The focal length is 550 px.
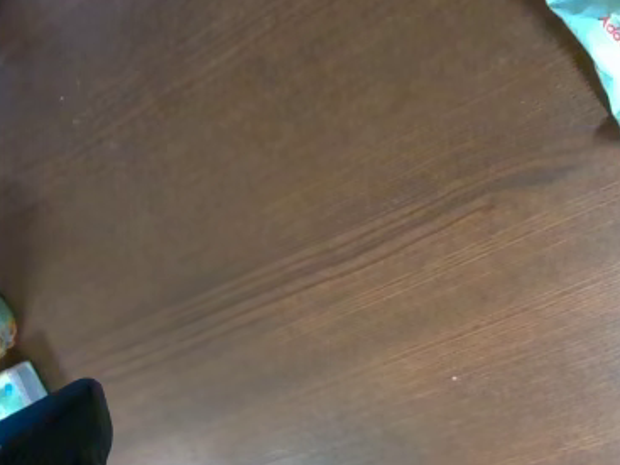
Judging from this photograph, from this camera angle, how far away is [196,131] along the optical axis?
1.355 feet

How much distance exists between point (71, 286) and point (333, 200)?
0.240 metres

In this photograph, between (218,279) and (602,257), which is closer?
(602,257)

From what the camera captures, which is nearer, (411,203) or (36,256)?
(411,203)

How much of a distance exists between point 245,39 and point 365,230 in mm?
158

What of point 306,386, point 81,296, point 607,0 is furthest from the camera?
point 81,296

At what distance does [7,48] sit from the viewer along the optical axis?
0.454 m

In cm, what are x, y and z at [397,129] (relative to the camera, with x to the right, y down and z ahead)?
(6.0, -6.9, 36.4)

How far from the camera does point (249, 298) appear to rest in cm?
42.7

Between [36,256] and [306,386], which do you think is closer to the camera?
[306,386]

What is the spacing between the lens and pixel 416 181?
0.366 m

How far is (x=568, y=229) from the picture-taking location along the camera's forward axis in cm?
33.9

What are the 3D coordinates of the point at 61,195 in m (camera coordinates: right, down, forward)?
(-0.197, -0.030, 0.464)

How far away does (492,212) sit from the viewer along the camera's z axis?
0.354 m

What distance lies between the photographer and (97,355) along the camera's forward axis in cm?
48.6

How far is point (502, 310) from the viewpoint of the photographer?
1.194ft

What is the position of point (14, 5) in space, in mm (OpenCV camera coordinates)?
(-226, -175, 444)

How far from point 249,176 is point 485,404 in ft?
0.773

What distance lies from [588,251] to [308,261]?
19.3 cm

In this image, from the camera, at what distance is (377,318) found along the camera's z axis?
39.5cm

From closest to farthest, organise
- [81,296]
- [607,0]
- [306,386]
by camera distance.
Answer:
[607,0]
[306,386]
[81,296]

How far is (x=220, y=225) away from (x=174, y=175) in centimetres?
5.2

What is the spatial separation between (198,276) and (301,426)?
14.1 cm
